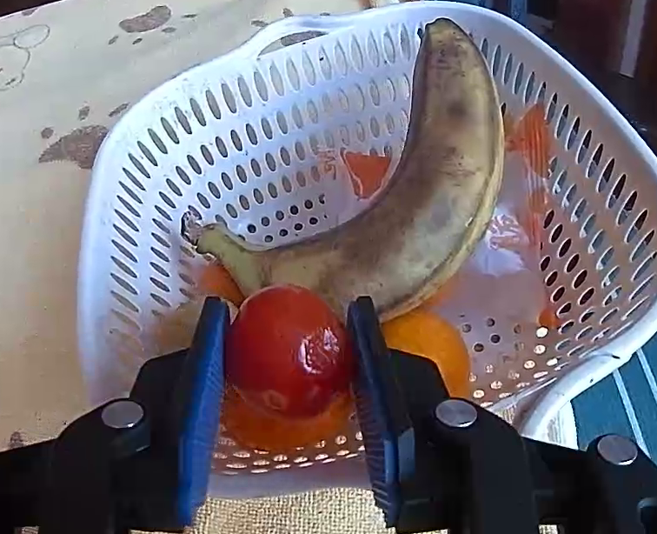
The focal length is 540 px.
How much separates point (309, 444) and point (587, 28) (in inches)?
40.24

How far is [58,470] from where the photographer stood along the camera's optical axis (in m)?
0.07

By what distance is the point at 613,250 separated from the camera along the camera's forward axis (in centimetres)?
14.9

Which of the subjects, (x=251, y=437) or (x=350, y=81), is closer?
(x=251, y=437)

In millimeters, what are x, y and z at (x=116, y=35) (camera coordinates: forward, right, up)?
(378, -170, 183)

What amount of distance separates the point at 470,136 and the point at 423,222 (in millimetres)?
29

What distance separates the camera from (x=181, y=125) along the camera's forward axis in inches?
8.18

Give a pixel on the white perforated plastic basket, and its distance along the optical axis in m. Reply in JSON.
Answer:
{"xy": [620, 167], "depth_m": 0.141}

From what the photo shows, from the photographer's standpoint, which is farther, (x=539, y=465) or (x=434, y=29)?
(x=434, y=29)

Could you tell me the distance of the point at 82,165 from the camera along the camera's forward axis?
270 mm

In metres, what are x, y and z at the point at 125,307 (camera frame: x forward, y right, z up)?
(0.156, -0.062, -0.014)

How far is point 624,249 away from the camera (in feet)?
0.47

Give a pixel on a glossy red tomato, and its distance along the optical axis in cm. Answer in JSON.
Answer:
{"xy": [287, 350], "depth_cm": 11.1}

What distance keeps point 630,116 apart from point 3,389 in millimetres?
877

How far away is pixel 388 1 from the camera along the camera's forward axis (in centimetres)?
35.6

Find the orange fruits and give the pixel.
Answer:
(423, 346)

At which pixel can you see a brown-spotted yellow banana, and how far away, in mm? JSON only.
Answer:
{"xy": [411, 210], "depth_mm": 142}

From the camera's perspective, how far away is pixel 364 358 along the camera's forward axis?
10.3cm

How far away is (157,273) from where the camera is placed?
18.3cm

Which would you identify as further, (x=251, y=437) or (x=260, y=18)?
(x=260, y=18)

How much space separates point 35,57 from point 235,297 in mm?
336
